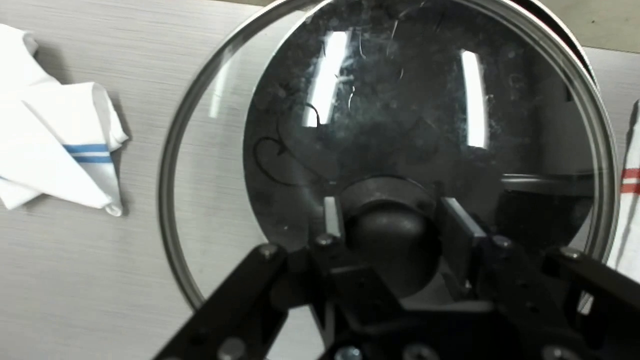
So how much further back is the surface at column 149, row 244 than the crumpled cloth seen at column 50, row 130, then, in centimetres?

5.9 centimetres behind.

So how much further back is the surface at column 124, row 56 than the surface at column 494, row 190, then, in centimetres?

16.4 centimetres behind.

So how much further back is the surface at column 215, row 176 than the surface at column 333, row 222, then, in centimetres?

23.6 centimetres behind.

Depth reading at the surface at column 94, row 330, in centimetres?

Close to 42.8 centimetres.

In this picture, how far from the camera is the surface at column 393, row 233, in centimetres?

It's roughly 15.3 centimetres from the lens.

